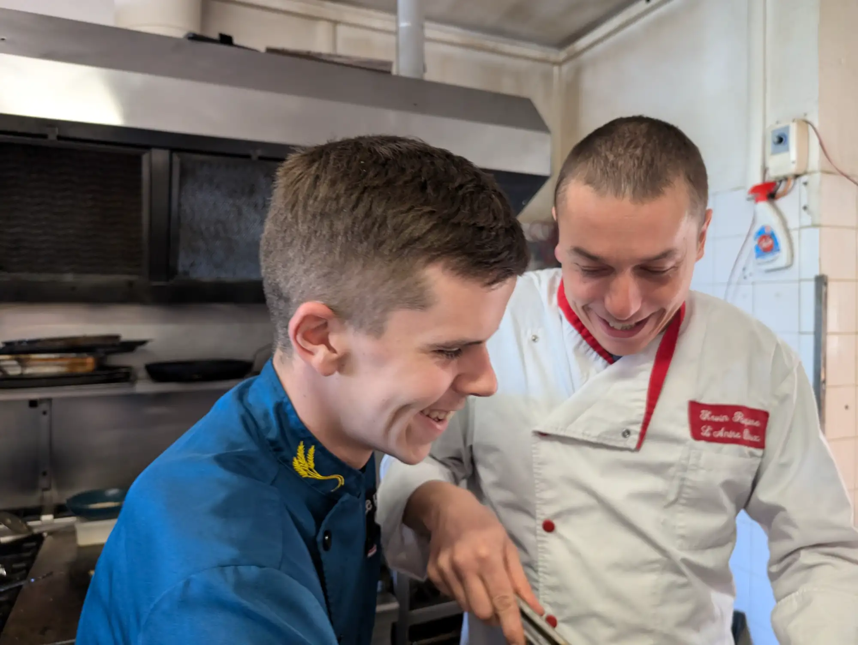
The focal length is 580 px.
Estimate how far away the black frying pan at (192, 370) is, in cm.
166.0
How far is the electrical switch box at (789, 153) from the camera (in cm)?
142.5
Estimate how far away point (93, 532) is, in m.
1.511
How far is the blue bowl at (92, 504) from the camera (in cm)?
155.9
